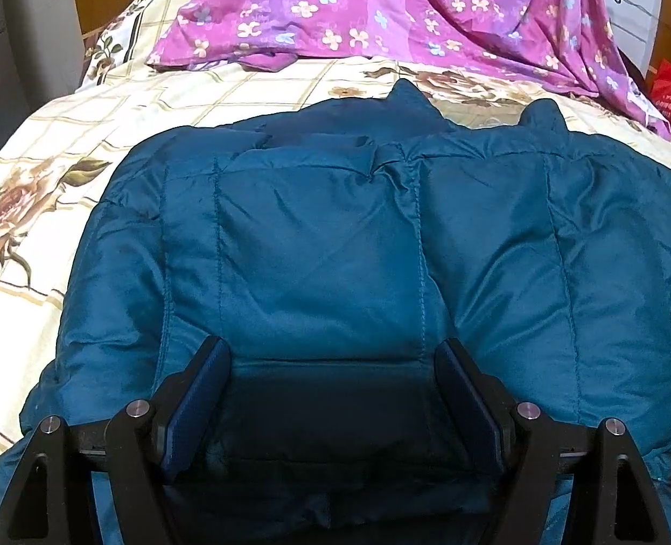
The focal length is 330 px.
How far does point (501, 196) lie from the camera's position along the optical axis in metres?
0.115

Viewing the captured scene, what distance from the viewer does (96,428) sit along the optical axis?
0.203 ft

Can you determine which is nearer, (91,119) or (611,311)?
(611,311)

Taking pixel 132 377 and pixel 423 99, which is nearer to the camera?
pixel 132 377

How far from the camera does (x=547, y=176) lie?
0.384 feet

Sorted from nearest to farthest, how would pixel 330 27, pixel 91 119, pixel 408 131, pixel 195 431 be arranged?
pixel 195 431 → pixel 408 131 → pixel 91 119 → pixel 330 27

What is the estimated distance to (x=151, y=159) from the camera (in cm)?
16.2

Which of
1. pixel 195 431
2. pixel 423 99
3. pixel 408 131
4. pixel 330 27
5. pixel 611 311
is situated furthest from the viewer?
pixel 330 27

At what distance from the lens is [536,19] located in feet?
1.822

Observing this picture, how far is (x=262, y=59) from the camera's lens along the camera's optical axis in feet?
1.446

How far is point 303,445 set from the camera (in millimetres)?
94

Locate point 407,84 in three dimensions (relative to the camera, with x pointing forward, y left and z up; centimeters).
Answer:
(27.4, -7.0, 17.8)

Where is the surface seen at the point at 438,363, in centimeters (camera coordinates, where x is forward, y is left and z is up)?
(10.2, -3.4, -3.0)

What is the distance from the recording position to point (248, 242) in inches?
4.66

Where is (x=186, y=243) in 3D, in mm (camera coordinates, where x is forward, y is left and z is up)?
(122, 59, 11)

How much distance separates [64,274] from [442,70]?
56.9cm

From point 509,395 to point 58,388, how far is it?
0.157 metres

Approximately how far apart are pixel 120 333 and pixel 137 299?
0.016 m

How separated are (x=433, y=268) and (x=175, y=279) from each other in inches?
3.90

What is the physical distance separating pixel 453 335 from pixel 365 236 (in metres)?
0.047

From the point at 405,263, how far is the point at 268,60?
485 millimetres

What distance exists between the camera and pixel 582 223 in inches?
4.40

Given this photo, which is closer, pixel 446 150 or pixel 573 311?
pixel 573 311
